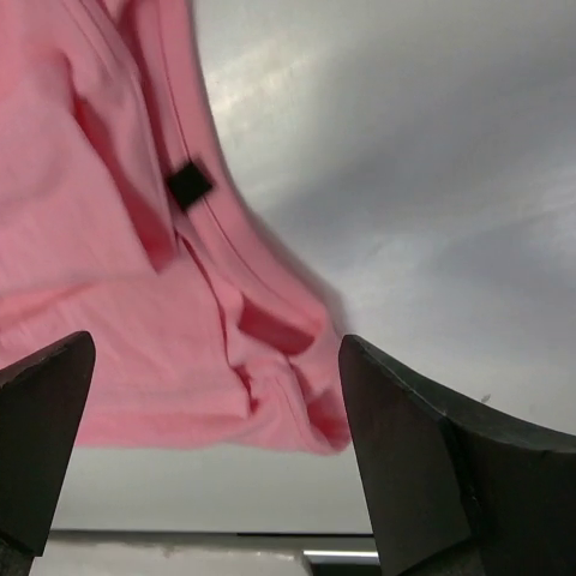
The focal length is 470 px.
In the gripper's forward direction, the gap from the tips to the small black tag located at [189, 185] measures 7.2 centimetres.
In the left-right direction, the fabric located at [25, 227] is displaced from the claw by 9.3 centimetres to the left.
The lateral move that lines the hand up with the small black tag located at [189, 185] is 1.2 centimetres to the left.
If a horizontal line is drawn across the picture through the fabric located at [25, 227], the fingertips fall below it.
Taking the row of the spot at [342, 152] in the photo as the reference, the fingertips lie below it.
